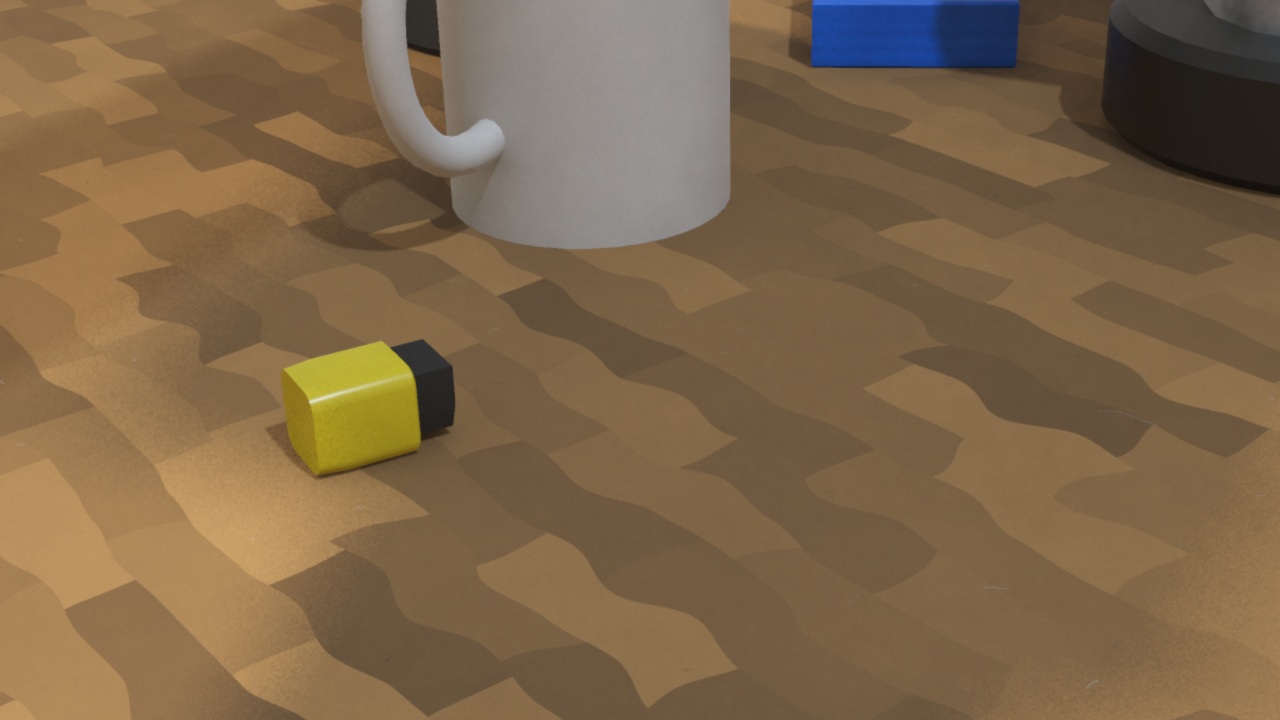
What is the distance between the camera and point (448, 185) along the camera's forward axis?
50.5 centimetres

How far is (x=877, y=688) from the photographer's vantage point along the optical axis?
299 mm

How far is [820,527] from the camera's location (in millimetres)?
343

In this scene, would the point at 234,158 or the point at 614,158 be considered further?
the point at 234,158

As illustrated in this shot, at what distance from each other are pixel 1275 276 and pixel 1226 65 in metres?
0.068

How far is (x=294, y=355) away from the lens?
0.414 m

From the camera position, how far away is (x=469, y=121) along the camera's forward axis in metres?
0.463

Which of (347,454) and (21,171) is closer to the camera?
(347,454)

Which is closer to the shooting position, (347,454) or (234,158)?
(347,454)

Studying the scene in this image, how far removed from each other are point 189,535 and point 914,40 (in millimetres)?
319

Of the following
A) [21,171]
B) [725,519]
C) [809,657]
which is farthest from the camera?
[21,171]

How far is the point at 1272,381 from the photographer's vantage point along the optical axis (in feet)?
1.280

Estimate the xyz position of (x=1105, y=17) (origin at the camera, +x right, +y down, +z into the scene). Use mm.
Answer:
(158, -117, 630)

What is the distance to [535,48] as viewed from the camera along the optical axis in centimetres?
44.2

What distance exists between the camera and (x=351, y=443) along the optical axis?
36.2cm

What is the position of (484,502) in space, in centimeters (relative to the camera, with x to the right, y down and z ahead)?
(-3.0, 2.7, 35.5)

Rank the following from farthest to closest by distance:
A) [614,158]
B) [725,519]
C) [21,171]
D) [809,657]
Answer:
[21,171] > [614,158] > [725,519] > [809,657]

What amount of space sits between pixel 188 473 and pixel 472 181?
0.132 metres

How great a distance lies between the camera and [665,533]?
0.343m

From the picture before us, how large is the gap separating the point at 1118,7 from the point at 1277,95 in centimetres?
6.9

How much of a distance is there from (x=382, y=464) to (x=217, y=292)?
9.9 cm

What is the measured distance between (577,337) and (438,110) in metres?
0.167

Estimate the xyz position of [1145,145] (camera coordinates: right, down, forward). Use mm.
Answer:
(138, -58, 505)
